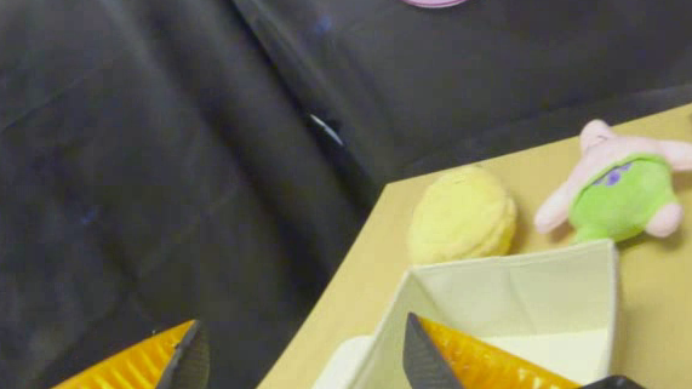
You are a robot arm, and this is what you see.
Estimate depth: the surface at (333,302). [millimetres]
About 686 mm.
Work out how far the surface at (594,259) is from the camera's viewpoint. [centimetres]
About 25 cm.
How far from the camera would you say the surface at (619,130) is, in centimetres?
About 55 cm.
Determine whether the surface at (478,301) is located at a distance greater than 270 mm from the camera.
Yes.
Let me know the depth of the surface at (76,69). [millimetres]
About 603 mm.
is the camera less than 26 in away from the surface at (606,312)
Yes.
